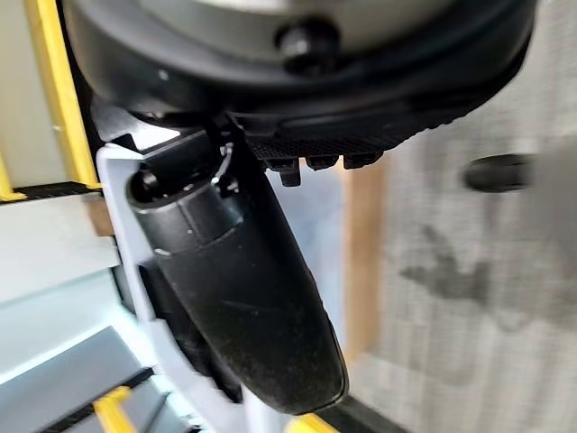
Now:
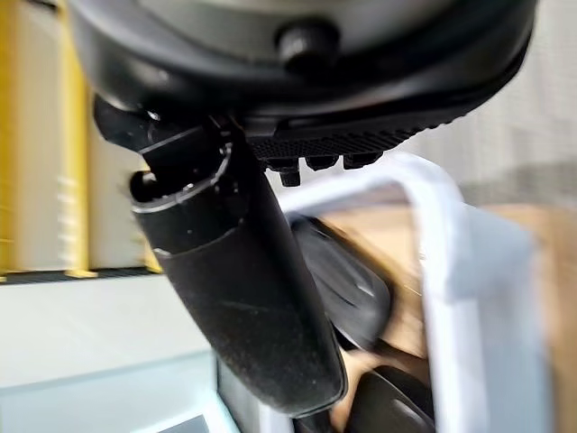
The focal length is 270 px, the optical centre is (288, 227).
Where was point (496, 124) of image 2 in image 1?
hidden
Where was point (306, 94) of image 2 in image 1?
on the gripper
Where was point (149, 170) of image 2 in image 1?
on the gripper
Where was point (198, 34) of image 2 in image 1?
on the gripper
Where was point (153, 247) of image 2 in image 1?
on the gripper
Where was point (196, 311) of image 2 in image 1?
on the gripper
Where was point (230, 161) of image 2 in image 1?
on the gripper
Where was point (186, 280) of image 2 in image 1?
on the gripper
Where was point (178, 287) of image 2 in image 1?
on the gripper
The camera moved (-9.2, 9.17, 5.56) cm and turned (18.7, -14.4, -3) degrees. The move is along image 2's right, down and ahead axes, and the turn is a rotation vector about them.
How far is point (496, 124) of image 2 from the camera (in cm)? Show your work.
Match in image 1: hidden, so can't triangulate
Depth: about 58.2 cm
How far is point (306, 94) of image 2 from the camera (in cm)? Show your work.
Match in image 1: it moves with the camera, so can't triangulate
Depth: about 5.5 cm
